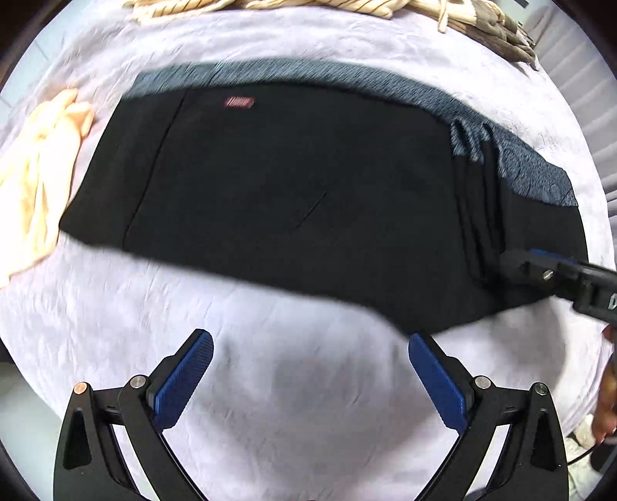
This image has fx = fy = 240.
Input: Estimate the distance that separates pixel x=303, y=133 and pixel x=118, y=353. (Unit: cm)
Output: 22.0cm.
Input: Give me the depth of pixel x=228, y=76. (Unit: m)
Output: 0.158m.
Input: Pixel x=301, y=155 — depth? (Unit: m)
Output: 0.151m.
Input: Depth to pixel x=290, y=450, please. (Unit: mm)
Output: 126mm.
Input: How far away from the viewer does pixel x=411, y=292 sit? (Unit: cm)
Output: 14.1cm.
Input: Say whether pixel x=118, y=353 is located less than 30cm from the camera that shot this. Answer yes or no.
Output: Yes.
